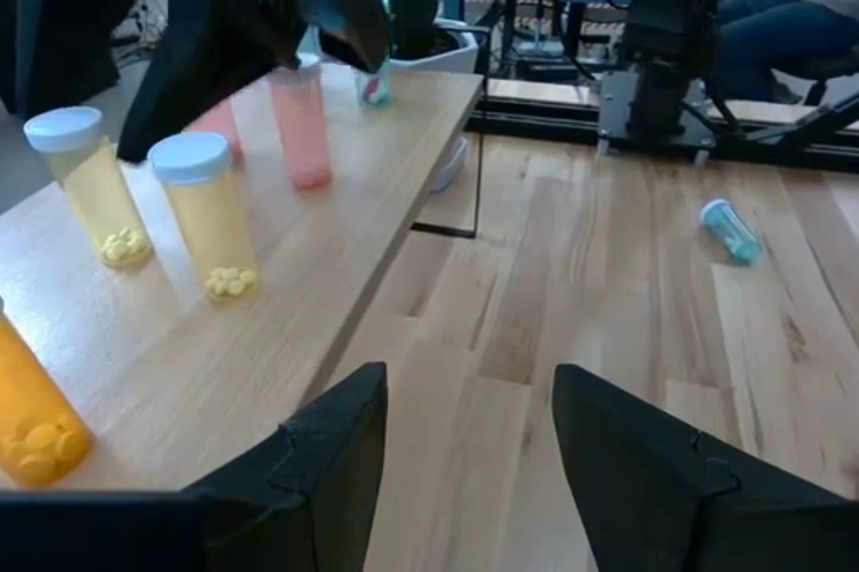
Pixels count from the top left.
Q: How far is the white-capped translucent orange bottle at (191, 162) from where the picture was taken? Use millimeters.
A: around 169 millimeters
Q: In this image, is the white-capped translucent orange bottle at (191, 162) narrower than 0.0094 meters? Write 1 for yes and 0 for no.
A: 0
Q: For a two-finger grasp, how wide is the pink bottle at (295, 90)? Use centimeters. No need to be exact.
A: around 2 centimeters
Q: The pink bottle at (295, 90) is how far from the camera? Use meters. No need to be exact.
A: around 0.24 meters
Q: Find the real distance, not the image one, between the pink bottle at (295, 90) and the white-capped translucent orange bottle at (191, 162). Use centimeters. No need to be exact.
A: around 9 centimeters
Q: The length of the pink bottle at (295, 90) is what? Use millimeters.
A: around 56 millimeters
